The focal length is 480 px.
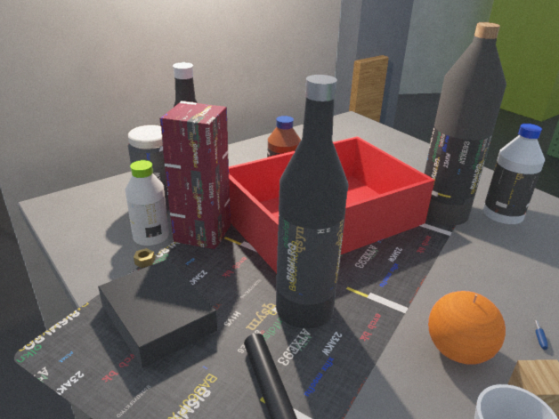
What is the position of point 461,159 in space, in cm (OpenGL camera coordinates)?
(28.0, 7.7, -73.8)

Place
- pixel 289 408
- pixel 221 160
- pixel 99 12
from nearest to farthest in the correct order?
pixel 289 408 < pixel 221 160 < pixel 99 12

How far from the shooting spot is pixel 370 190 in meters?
0.89

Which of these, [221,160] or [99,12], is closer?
[221,160]

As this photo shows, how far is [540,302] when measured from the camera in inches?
25.48

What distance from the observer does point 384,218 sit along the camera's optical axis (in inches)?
29.15

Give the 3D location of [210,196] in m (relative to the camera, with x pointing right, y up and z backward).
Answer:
(-0.098, 0.019, -0.678)

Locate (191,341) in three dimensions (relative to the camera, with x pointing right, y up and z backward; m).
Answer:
(-0.104, -0.156, -0.567)

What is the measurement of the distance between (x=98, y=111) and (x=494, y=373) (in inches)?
31.68

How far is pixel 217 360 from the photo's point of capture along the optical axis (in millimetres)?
549

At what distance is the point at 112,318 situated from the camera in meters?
0.59

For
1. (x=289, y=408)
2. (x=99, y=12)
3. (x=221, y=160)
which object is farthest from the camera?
(x=99, y=12)

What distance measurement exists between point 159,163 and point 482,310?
507 mm

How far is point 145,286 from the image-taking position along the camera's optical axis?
1.973ft

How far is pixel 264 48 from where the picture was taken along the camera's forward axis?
1105 millimetres

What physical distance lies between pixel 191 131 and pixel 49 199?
1.194 feet

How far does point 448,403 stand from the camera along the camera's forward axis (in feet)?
1.67

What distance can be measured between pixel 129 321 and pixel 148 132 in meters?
0.33

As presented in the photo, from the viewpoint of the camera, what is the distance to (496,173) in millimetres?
796

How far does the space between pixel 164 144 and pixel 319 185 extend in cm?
26.2

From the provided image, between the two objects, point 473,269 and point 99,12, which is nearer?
point 473,269

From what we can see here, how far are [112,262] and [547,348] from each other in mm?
582
